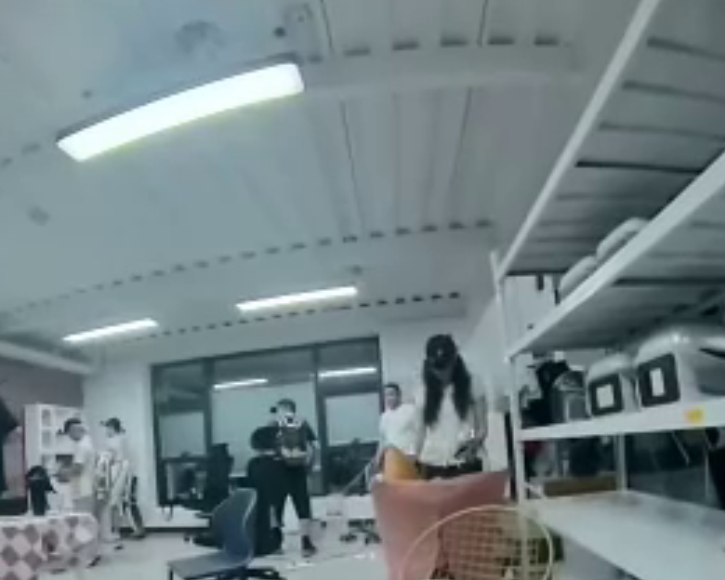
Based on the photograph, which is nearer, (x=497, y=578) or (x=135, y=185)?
(x=497, y=578)

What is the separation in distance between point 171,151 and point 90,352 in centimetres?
379.2

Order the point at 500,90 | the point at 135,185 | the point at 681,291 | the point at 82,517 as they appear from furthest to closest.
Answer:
the point at 135,185 → the point at 500,90 → the point at 82,517 → the point at 681,291

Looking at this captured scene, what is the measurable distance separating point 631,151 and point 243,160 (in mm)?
2219

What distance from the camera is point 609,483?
133.60 inches

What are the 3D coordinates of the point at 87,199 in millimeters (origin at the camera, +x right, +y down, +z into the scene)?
(-1923, -750, 2750)

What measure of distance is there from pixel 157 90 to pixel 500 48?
1747mm

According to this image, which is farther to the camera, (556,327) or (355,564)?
(355,564)

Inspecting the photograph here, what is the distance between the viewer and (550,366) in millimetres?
5054

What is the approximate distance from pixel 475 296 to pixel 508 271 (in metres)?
3.394

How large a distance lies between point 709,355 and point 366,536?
3.984 meters

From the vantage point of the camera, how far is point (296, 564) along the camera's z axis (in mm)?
3081

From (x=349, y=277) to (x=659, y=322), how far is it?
3.265 m

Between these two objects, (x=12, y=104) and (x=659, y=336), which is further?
(x=12, y=104)

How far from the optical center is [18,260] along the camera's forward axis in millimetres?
3179

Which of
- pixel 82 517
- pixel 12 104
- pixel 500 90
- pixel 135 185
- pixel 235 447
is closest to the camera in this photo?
pixel 82 517

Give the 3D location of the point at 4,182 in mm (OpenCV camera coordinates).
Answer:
(-2165, -819, 2180)

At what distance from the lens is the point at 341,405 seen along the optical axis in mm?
5177

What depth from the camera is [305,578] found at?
2.667 m

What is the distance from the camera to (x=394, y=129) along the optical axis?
106.20 inches

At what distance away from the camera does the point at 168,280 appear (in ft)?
13.322

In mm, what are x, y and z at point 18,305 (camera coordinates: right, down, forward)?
(-3800, -70, 3906)

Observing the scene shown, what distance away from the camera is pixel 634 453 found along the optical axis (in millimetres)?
4587
